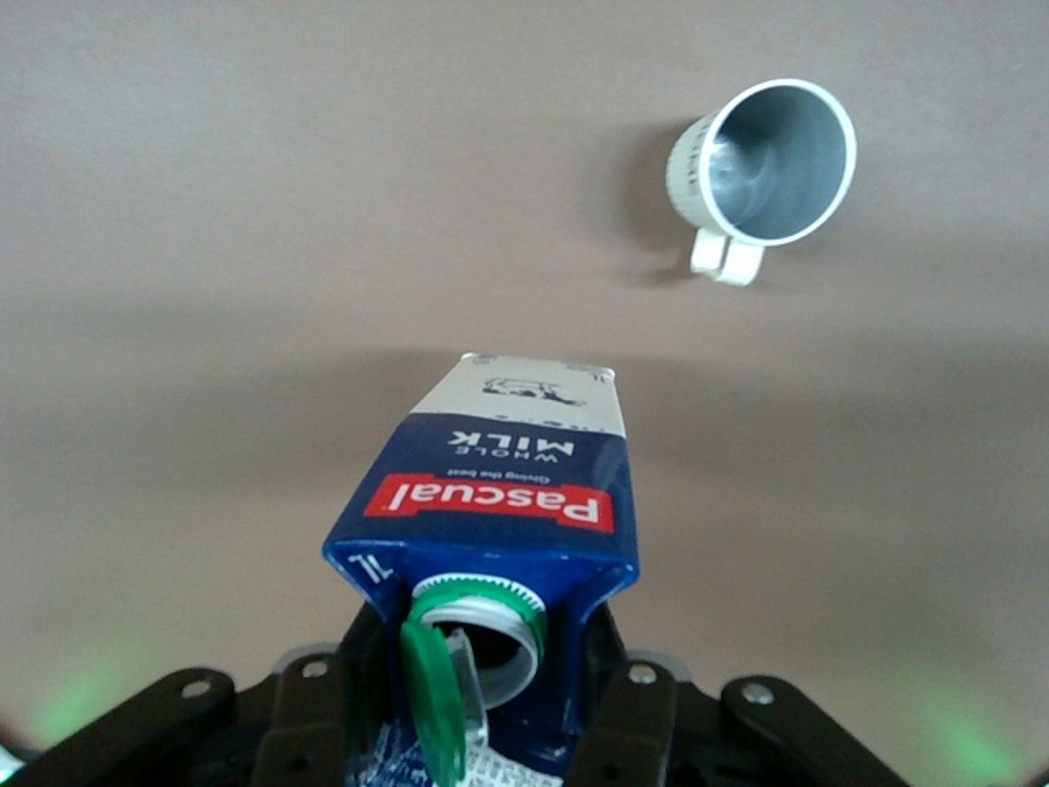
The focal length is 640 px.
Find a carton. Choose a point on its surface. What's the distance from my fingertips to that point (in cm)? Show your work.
Where the fingertips would meet: pixel (489, 640), depth ≈ 16.4 cm
Carton: pixel (494, 510), depth ≈ 14.0 cm
Forward = object depth - fingertip depth = 14.0 - 16.4 = -2.4 cm
Right of the fingertips ≈ 0.3 cm
Down from the fingertips ≈ -3.8 cm
Distance = √(forward² + right² + down²) = √((-2.4)² + 0.3² + (-3.8)²) = 4.5 cm
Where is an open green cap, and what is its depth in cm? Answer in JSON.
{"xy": [440, 691], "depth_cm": 12.0}
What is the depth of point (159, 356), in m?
0.459
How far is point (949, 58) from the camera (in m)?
0.405
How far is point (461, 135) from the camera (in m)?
0.417
